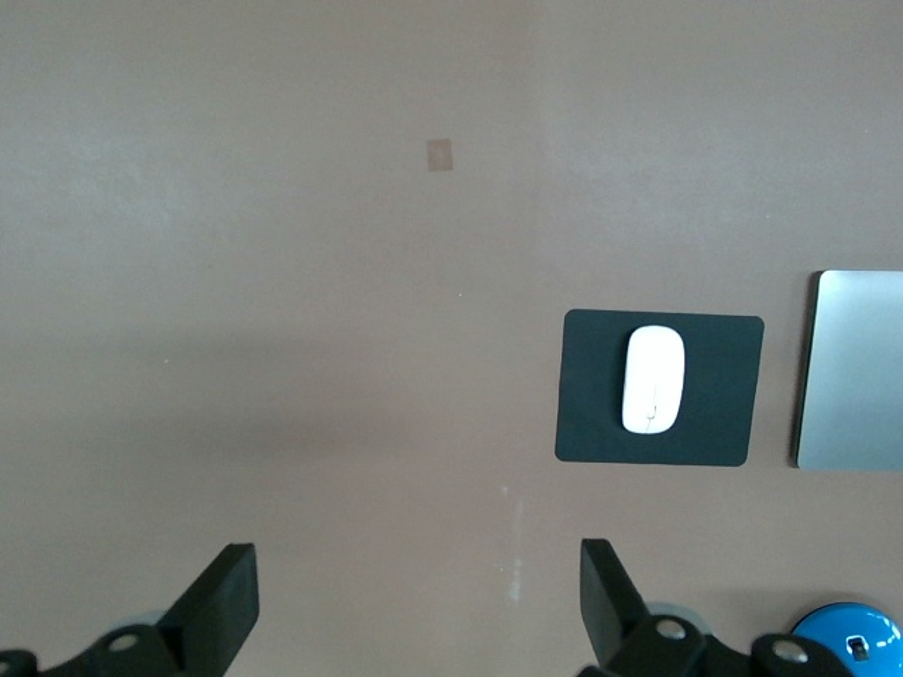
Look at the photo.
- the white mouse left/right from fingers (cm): 21.2 to the right
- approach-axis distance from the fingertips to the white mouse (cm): 39.0
